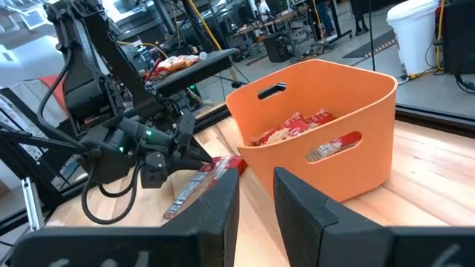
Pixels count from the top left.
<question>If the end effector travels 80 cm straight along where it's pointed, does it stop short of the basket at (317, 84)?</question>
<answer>no</answer>
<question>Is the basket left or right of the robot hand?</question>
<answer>Right, no doubt.</answer>
